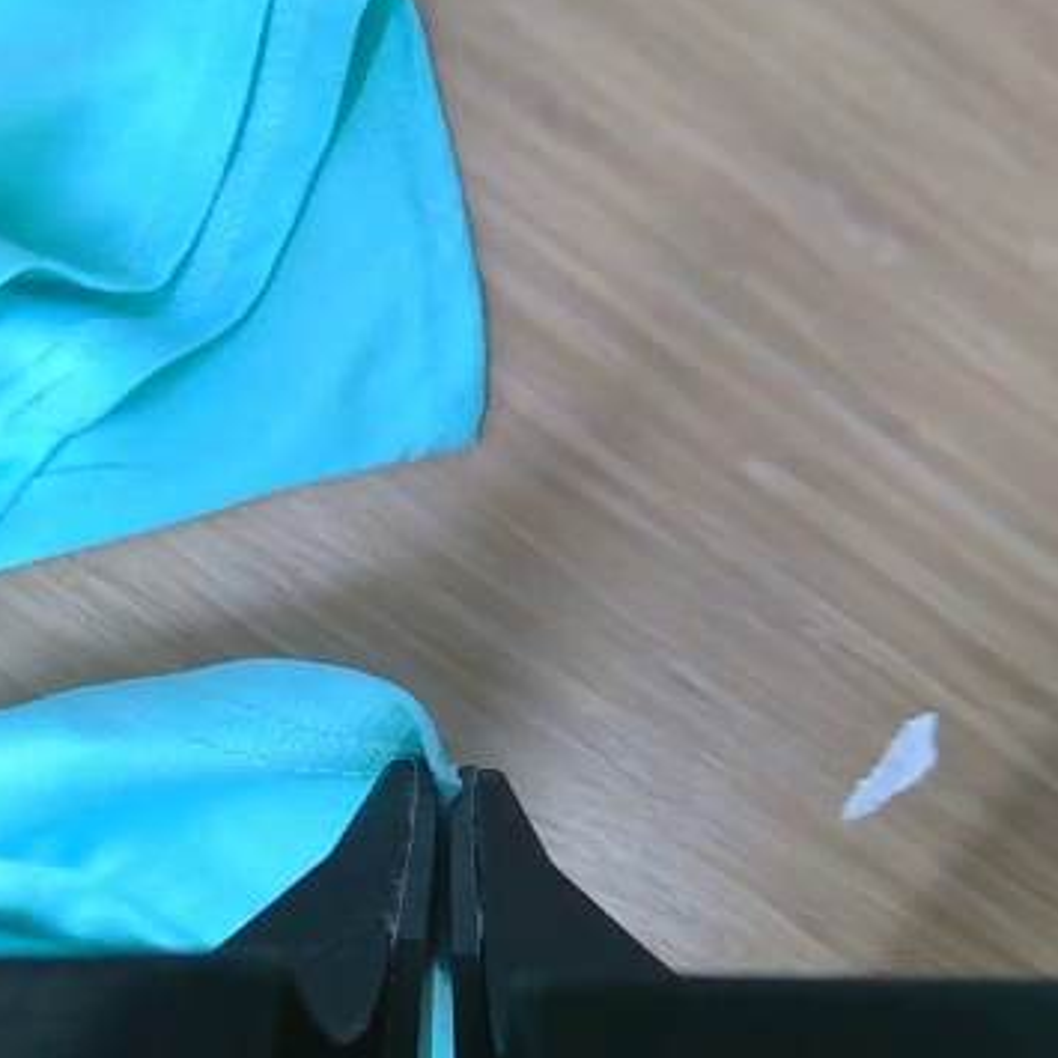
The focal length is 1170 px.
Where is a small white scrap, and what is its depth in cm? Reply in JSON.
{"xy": [910, 758], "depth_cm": 25.3}
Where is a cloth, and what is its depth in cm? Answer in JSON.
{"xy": [34, 248], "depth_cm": 23.1}
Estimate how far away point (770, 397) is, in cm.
24.4
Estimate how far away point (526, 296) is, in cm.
24.1
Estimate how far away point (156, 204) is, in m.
0.230
